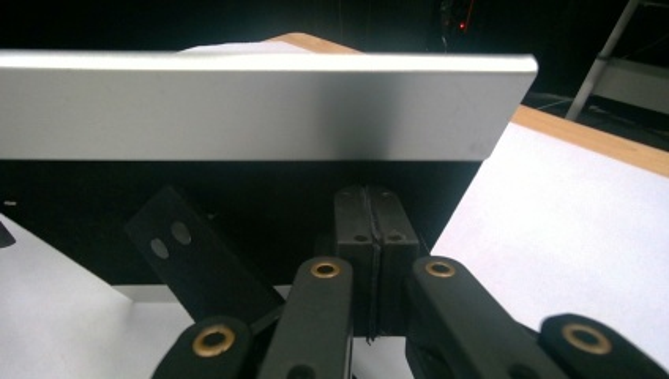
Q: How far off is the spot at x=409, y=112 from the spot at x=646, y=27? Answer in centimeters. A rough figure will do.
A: ~166 cm
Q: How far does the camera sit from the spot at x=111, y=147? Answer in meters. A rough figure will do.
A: ~0.10 m
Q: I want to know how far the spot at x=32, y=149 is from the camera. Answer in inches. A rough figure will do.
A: ~4 in
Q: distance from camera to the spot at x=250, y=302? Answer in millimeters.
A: ~119 mm
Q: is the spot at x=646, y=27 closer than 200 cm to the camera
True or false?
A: True
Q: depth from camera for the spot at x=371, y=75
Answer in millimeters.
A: ~71 mm
